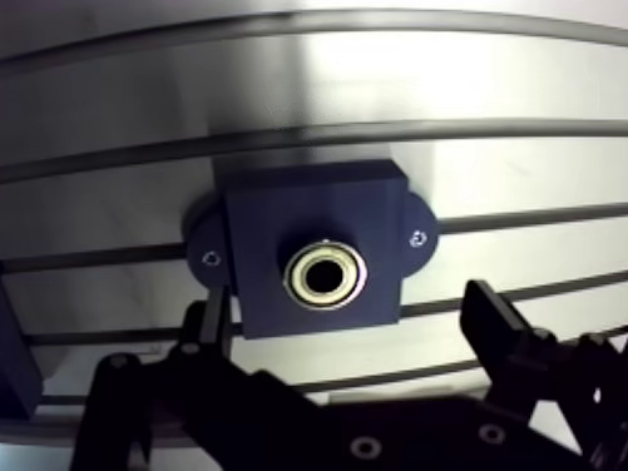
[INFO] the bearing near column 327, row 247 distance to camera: 19.7 centimetres
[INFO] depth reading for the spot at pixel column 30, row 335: 24.0 centimetres
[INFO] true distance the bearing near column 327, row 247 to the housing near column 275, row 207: 2.7 centimetres
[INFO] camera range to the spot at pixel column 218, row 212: 20.8 centimetres
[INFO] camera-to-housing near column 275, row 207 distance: 19.2 centimetres
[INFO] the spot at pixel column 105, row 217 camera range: 20.9 centimetres
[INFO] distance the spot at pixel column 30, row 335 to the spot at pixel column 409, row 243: 21.6 centimetres
